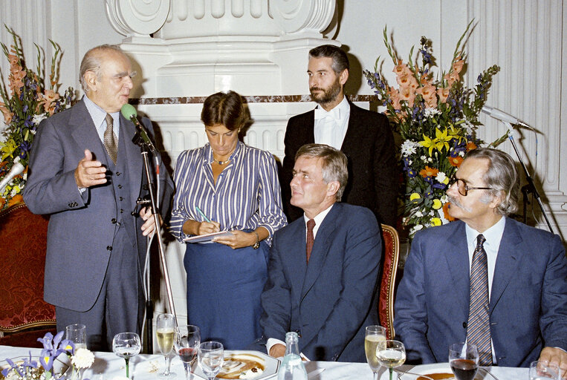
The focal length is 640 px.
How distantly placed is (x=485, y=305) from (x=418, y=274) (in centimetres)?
30

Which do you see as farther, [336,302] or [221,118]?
[221,118]

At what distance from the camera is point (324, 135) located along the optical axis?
3779 mm

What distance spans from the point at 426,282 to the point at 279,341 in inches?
26.2

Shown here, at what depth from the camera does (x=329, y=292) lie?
2838mm

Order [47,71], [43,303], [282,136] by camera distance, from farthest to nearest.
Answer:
[47,71] → [282,136] → [43,303]

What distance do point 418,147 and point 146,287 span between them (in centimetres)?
184

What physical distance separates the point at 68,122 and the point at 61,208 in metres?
0.43

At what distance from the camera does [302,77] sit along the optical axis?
417cm

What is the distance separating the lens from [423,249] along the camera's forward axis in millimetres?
2715

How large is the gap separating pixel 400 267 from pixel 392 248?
155 centimetres

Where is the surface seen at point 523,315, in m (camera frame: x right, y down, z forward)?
(0.95, 0.50, 2.53)

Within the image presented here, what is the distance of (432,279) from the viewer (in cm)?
267

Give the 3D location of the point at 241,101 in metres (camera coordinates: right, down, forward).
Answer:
(-0.23, -0.48, 3.49)

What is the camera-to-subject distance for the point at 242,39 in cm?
423

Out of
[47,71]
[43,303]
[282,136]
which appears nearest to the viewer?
[43,303]

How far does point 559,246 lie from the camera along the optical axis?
258 centimetres

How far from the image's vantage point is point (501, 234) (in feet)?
8.75

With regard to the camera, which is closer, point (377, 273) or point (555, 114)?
point (377, 273)

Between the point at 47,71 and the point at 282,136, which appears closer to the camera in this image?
the point at 282,136

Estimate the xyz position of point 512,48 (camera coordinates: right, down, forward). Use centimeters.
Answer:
(171, -106, 478)

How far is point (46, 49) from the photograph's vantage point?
527 cm

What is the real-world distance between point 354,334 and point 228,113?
1.33 meters
